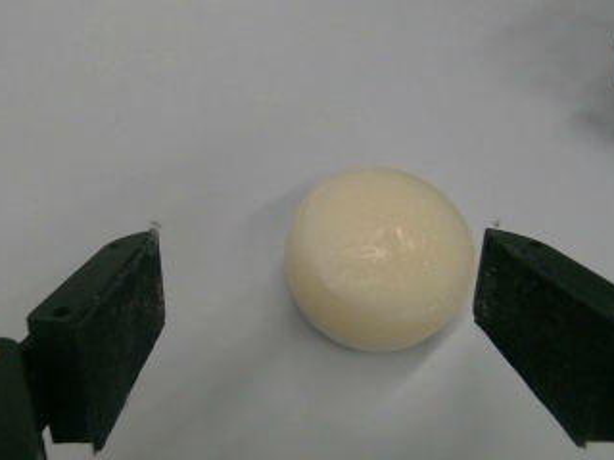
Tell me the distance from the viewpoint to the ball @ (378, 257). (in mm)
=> 141 mm
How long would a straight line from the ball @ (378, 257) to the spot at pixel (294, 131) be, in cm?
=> 10.1 cm
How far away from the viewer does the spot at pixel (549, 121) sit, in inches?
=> 9.6 in
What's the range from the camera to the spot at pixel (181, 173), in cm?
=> 19.3 cm
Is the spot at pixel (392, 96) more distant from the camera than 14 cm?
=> Yep
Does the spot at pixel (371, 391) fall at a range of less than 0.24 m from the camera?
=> Yep
